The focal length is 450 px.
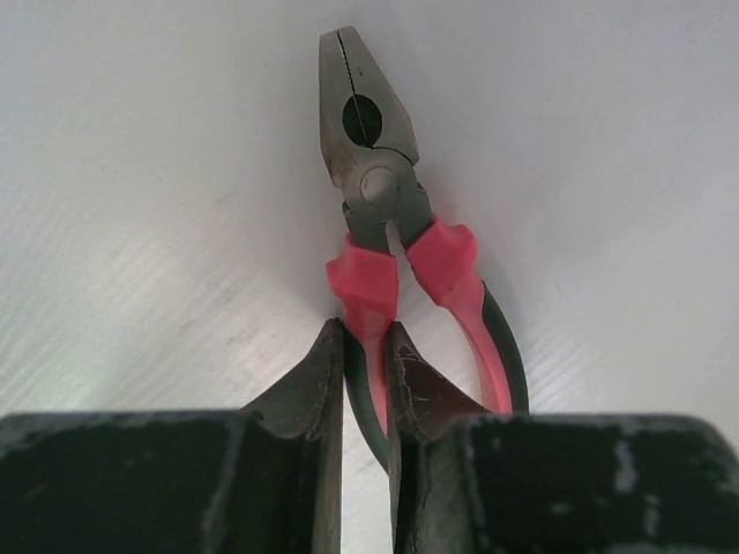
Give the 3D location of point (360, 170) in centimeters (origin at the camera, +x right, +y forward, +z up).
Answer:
(-0.3, 11.8, 2.8)

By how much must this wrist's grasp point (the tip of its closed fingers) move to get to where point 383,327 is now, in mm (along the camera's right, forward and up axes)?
(5, -15, 4)

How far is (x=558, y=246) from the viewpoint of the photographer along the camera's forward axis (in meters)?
0.149

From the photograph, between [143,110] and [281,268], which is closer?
[143,110]

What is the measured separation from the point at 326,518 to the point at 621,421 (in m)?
0.054

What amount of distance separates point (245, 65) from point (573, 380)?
0.156 meters

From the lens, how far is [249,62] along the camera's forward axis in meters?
0.121

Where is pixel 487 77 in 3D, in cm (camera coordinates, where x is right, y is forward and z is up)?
(3.3, 12.7, 5.7)

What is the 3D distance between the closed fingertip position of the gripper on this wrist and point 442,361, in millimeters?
33

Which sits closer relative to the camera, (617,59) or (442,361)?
(617,59)

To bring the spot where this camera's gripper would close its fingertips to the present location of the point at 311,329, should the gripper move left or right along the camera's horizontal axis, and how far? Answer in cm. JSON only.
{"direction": "left", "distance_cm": 1.9}

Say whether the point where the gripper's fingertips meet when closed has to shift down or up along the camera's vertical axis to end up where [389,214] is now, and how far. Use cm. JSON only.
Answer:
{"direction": "up", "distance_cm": 3.6}

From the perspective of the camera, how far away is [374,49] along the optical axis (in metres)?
0.122

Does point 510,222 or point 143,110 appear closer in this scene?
point 143,110

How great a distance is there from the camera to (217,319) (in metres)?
0.150

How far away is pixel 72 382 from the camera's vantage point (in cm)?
15.6

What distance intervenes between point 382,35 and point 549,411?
0.147 metres

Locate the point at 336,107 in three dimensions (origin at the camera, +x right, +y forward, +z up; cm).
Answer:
(-0.9, 11.4, 4.3)

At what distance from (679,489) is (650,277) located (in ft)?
0.481

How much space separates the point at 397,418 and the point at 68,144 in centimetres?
12.0

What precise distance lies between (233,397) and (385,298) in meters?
0.074

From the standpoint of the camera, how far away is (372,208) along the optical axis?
0.399ft

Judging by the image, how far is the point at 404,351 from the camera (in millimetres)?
114

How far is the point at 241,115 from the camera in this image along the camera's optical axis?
0.413 feet

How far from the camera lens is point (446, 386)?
0.092 m
